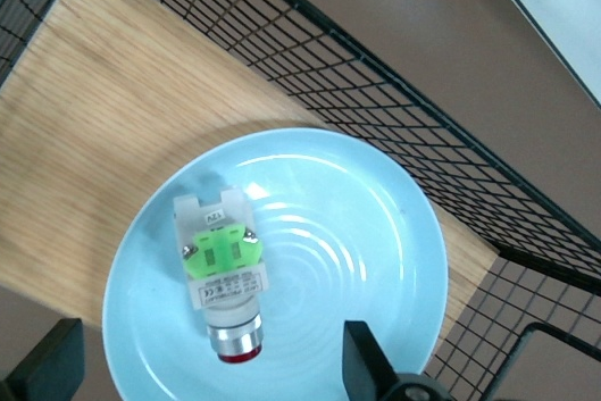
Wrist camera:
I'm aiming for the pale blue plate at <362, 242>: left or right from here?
Right.

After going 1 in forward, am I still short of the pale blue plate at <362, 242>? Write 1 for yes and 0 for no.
1

